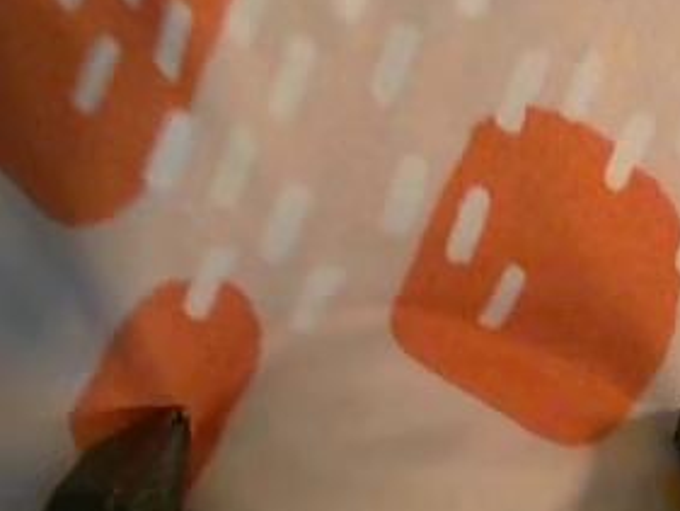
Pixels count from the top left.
Input: Report the depth value at the spot at 122,153. (Unit: mm) A rough figure will do. Digits only.
Output: 93
Input: camera to the spot at 412,405 distance pls
(Unit: mm) A rough figure will do. Digits only.
Output: 99
Input: Check whether the distance from the camera to the spot at 429,8 is below 70 mm. Answer yes or no.
Output: No.
Input: Please give distance of the spot at 473,59 from the spot at 429,8. (Unit: mm) A rough figure will do. Digits only.
Output: 6
Input: Please give distance of the spot at 473,313 from the spot at 393,226. (Unit: mm) A rough figure will do. Digits only.
Output: 12
